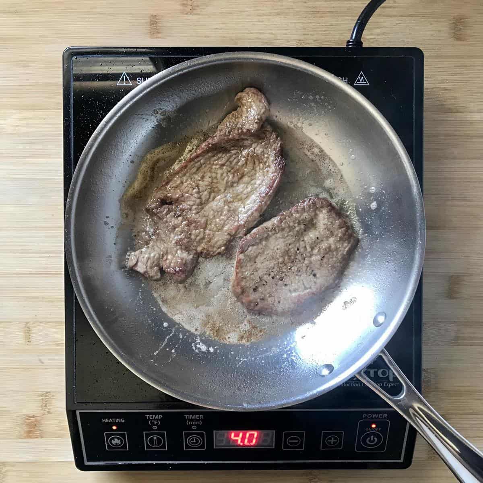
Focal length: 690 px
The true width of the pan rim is 26.6 centimeters.
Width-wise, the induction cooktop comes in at 27.7 centimeters.
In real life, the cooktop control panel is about 25.6 centimeters long.
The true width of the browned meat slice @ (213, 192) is 7.6 centimeters.
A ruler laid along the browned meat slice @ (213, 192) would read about 17.1 centimeters.
